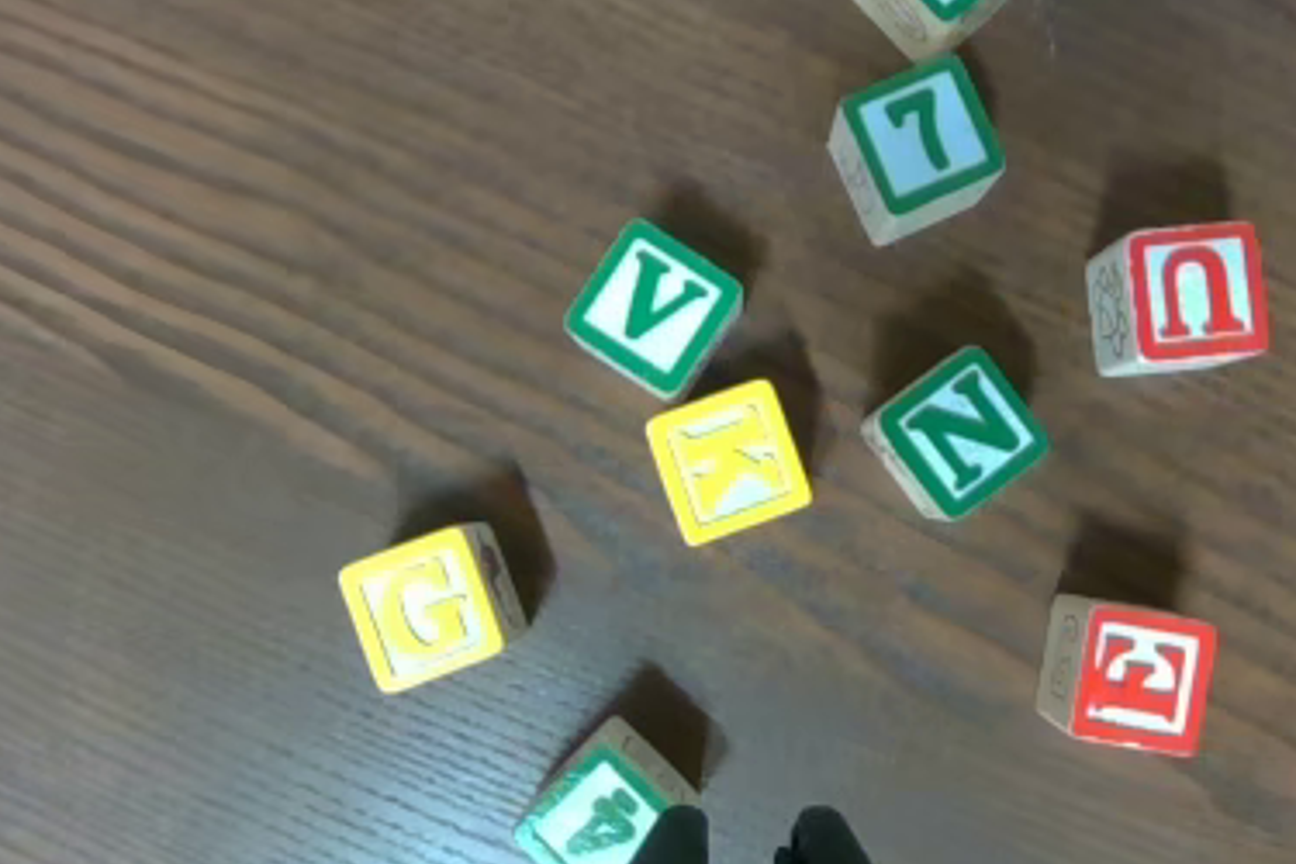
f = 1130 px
**Question:** With the gripper opened to 2 inches, will the yellow block @ [724, 454] fit between the fingers? (yes/no)
**Answer:** Yes.

**Question:** what is distance between the red-framed cube @ [1124, 686] and the yellow block @ [724, 454]
I need it in inches.
**Answer:** 4 inches.

